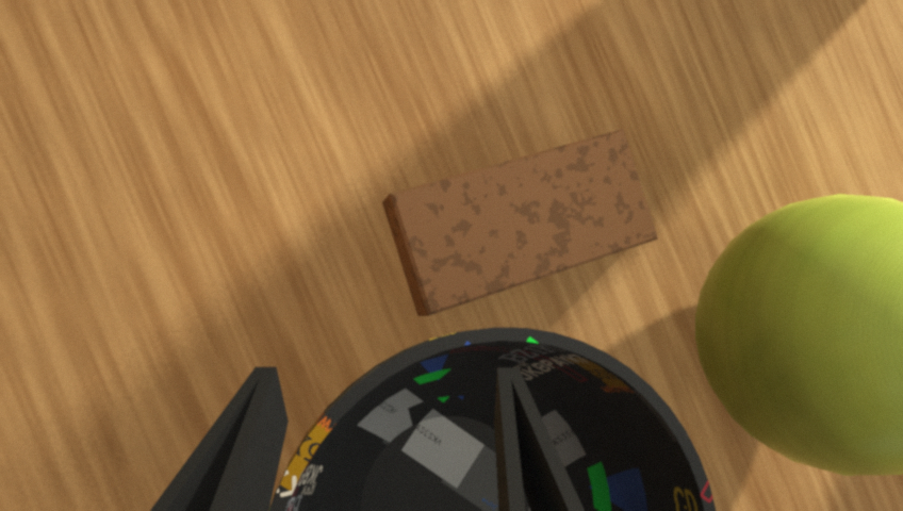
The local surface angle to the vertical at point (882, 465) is 27 deg.
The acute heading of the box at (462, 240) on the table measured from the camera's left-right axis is 18 deg.
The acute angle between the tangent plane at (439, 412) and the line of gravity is 43 deg.
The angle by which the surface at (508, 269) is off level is 0 deg.
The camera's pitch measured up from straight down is 15 deg.
